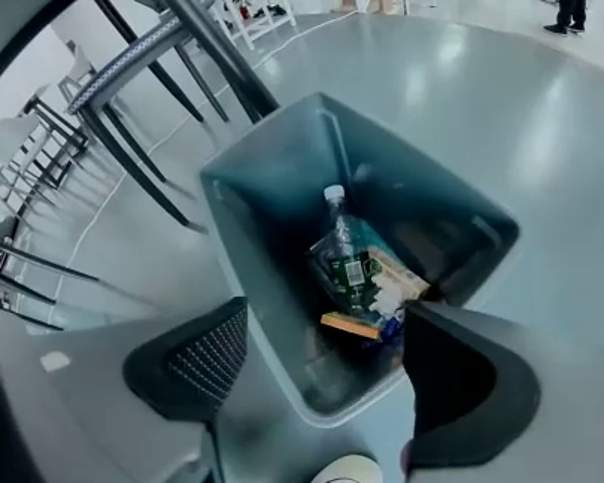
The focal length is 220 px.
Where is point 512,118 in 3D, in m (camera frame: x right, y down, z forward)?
(0.580, -0.314, 0.402)

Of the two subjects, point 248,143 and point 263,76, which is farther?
point 263,76

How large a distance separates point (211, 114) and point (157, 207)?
489mm

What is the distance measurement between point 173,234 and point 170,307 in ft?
0.732

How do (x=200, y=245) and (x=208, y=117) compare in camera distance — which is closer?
(x=200, y=245)

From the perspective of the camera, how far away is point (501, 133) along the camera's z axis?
16.03 inches

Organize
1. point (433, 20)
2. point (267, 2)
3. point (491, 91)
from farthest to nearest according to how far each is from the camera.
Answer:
point (267, 2), point (433, 20), point (491, 91)

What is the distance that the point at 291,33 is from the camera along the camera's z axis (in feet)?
3.414

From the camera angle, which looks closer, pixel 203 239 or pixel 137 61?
pixel 137 61

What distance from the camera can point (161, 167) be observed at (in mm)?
851

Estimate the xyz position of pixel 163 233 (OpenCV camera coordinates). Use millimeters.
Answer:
(-454, -13, 698)

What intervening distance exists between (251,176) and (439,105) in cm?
57.9

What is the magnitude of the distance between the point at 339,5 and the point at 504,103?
1.682 meters

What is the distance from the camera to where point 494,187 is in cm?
38.7

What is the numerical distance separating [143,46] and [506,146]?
83.6 centimetres

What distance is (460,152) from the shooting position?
1.445 ft

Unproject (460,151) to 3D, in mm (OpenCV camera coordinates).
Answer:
(387, -209, 441)

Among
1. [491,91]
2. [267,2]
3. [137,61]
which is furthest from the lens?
[267,2]

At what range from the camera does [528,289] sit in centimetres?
30.8

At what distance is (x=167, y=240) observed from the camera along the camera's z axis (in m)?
0.677

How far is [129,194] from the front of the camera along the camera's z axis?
0.886 m

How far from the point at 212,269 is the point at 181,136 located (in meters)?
0.710

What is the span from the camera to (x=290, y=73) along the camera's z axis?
81.7 cm
